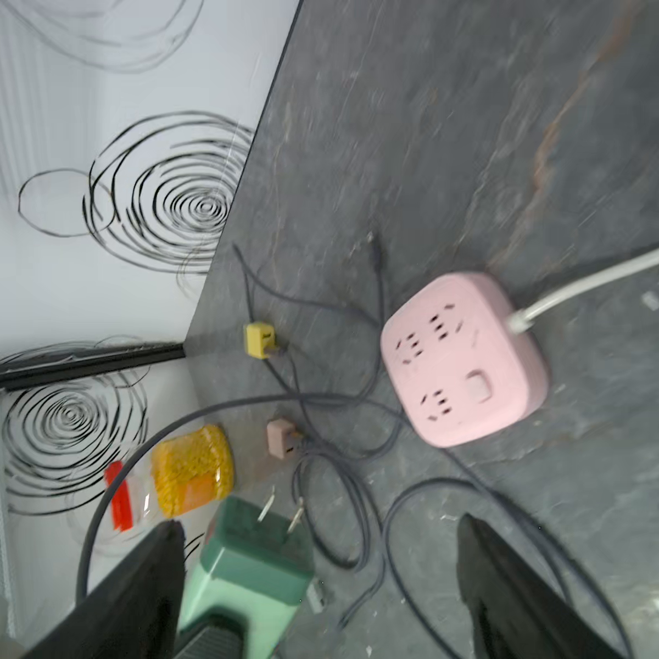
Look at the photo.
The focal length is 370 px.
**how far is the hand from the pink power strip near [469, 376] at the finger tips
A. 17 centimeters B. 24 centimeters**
A

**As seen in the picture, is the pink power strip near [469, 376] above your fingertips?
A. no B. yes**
B

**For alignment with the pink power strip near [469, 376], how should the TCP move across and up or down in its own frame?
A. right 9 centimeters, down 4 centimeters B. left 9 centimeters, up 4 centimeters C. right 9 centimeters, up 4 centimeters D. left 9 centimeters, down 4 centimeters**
A

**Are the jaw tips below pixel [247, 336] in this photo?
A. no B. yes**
B

